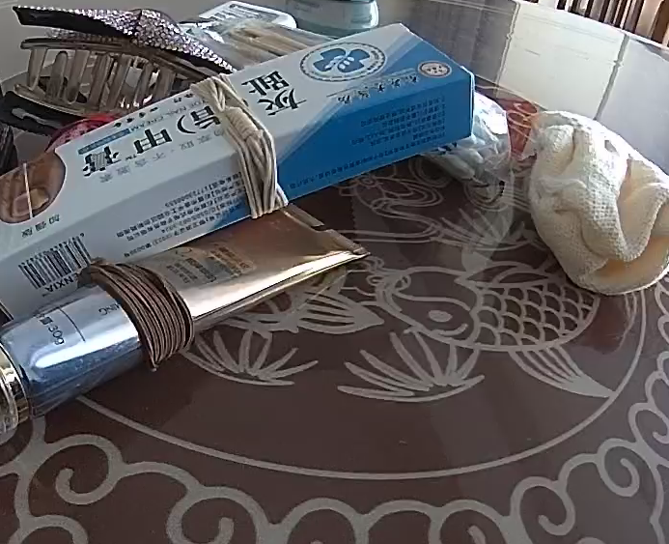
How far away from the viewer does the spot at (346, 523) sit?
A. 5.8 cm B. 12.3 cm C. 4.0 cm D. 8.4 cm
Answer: B
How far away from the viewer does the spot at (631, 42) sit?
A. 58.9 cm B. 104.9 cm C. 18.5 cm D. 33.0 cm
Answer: A
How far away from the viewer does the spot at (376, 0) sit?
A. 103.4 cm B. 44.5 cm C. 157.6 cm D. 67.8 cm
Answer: B
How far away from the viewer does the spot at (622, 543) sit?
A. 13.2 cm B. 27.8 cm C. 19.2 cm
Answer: A
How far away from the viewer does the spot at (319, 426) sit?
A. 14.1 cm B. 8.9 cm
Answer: A
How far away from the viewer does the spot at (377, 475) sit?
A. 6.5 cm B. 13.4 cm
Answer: B
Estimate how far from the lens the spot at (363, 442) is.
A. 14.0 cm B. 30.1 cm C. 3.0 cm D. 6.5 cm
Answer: A
